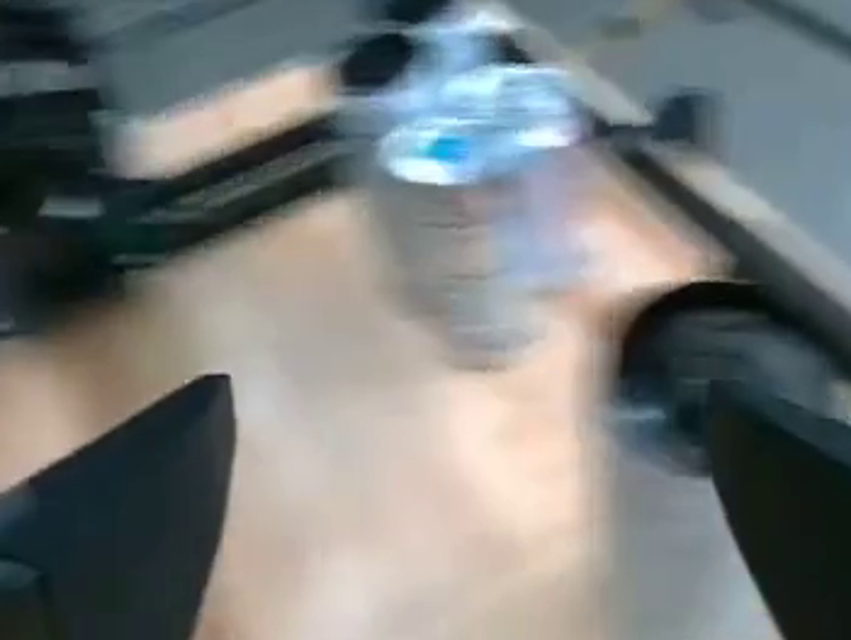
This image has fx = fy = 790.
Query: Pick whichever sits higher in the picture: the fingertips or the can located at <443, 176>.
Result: The can located at <443, 176>.
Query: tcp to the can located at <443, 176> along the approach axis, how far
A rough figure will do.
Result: 24 cm.
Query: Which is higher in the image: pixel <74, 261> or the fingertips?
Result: Pixel <74, 261>.
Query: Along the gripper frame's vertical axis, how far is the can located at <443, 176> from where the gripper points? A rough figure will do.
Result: Down 3 cm.
